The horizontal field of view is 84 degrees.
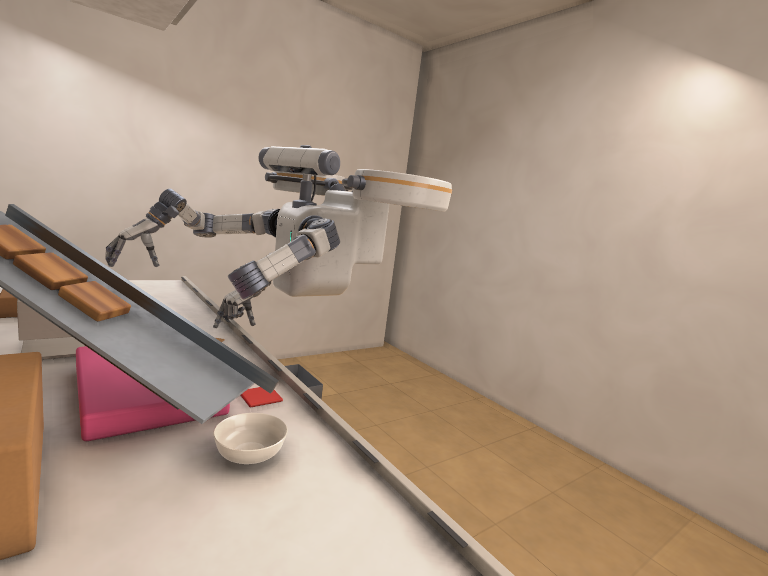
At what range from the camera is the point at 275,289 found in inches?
125.65

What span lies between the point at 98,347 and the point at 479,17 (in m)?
3.097

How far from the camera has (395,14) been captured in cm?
296.4

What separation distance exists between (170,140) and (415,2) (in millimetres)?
1792

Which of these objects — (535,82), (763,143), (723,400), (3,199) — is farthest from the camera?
(535,82)

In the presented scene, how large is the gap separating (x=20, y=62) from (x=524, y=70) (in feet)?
9.381

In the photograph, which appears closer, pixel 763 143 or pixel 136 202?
pixel 763 143

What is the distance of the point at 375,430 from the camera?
97.57 inches

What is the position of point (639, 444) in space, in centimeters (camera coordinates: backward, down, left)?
(-229.8, 85.0, -138.8)

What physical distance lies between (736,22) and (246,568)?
2763 millimetres

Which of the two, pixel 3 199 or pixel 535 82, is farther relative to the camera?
pixel 535 82

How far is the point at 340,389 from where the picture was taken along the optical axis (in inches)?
116.25

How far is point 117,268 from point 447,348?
7.812 feet

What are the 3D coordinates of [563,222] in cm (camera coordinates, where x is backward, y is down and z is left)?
(-262.6, -40.6, -111.4)

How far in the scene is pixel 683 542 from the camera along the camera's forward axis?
1879 millimetres

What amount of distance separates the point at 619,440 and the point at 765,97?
1.810 meters

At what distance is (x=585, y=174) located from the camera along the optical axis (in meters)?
2.510

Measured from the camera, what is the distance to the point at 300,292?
1.357 metres

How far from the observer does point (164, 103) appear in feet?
8.204

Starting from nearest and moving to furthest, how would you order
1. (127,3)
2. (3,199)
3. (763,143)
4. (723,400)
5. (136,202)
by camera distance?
(127,3) < (763,143) < (723,400) < (3,199) < (136,202)

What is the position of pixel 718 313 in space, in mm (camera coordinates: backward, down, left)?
(-2011, 121, -1590)

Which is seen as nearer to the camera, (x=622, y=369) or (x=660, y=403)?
(x=660, y=403)

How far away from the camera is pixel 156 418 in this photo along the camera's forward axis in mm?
755
